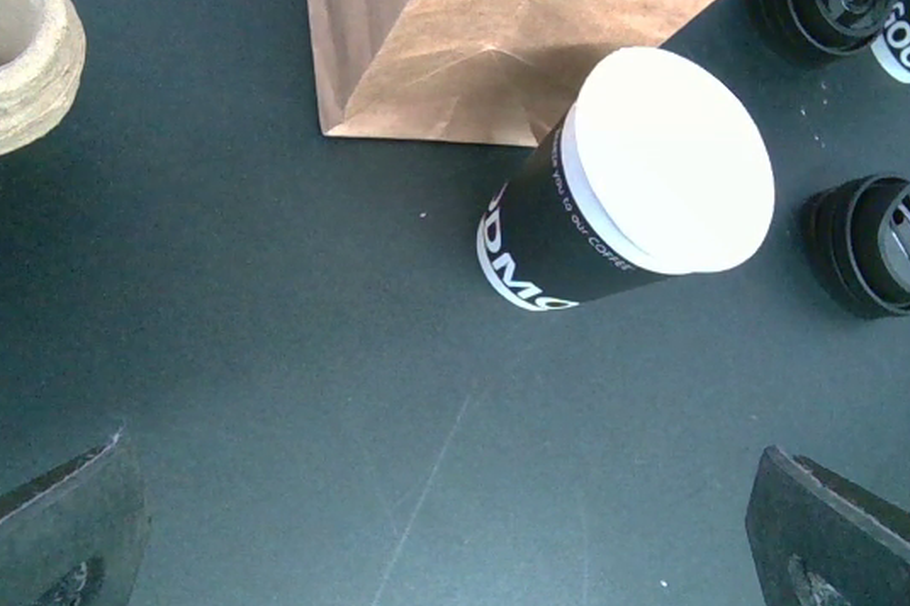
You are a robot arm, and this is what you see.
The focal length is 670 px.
**Measured horizontally, which side edge of the photo is a longer distance from the black paper cup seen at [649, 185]: left or right? Format: JSON**
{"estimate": "left"}

**If this photo were flipped top to bottom, which half would the black paper cup appear in, left or right? Format: JSON**
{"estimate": "right"}

